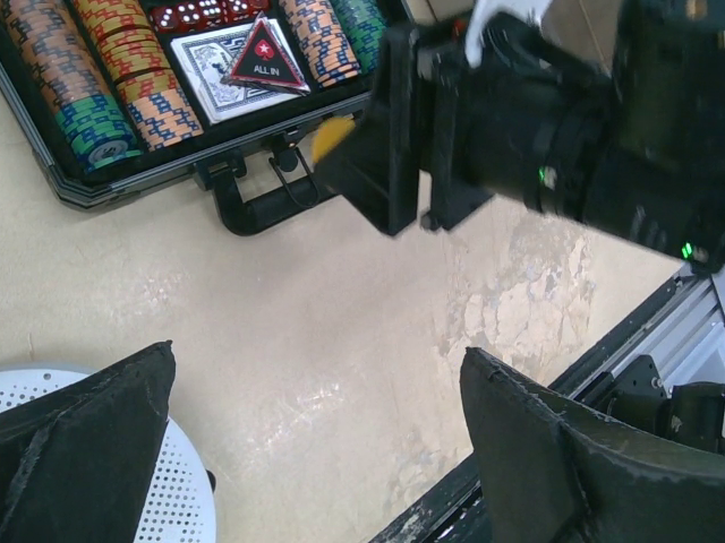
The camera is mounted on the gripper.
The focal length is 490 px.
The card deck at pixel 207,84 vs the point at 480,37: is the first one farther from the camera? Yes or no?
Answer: Yes.
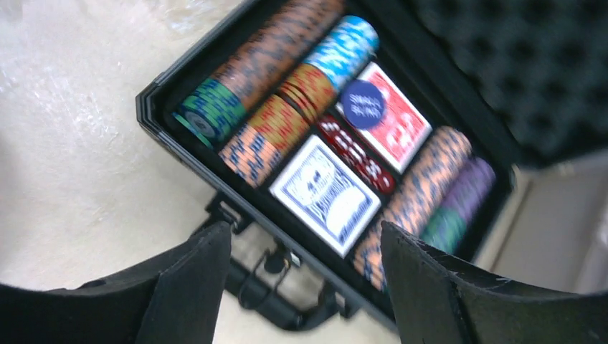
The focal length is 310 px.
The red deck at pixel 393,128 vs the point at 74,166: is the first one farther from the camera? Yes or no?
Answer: Yes.
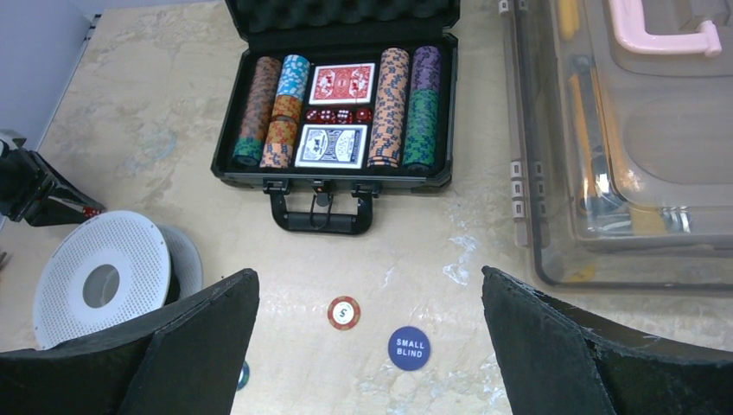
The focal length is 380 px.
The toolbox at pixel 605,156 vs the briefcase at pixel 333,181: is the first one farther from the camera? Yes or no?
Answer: No.
